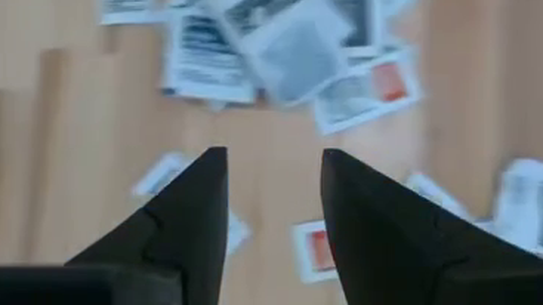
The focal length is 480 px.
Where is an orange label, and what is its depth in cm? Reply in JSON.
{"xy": [388, 80], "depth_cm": 27.5}
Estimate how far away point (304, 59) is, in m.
0.265
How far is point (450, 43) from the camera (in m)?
0.278
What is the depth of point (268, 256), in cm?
26.5
